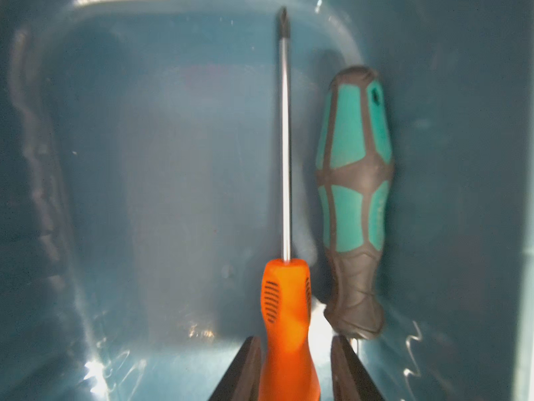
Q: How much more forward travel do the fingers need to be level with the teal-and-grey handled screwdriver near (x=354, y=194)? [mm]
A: 16
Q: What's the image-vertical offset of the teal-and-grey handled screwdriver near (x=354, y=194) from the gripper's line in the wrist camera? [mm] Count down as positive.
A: -56
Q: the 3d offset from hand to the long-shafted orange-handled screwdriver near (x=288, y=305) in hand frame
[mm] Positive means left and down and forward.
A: (-2, -17, 2)
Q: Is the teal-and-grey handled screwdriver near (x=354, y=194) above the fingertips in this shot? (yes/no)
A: Yes.
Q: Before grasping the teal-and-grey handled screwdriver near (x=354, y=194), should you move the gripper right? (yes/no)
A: Yes.
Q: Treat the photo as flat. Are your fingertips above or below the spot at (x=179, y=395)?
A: Above.
